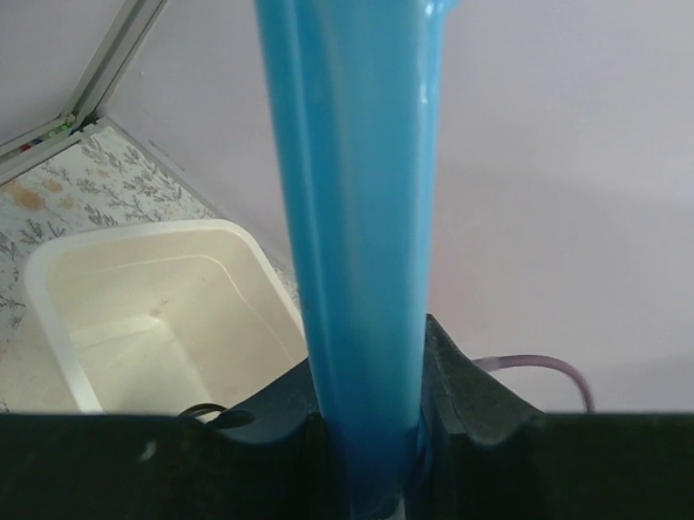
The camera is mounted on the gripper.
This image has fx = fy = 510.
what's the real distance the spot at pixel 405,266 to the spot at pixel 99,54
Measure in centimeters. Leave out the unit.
75.8
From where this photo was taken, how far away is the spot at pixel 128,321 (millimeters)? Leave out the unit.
612
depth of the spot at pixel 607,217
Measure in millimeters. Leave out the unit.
680
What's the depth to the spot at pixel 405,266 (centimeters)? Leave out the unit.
6.9
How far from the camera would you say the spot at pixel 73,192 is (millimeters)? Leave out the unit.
662
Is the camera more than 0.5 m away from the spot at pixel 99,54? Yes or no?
Yes
